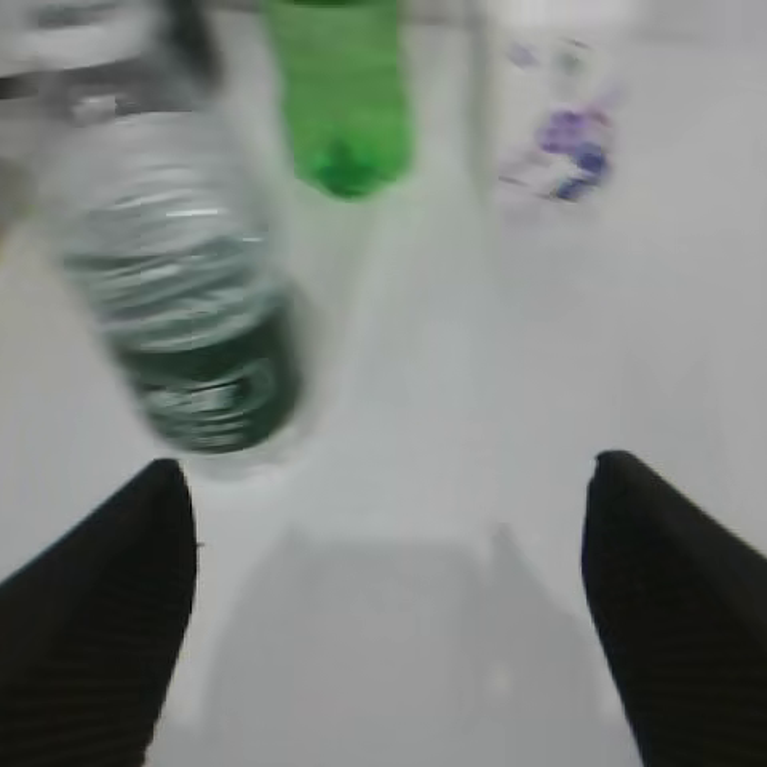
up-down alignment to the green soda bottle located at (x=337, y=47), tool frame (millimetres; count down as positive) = -56
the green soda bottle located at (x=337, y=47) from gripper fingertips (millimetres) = 223
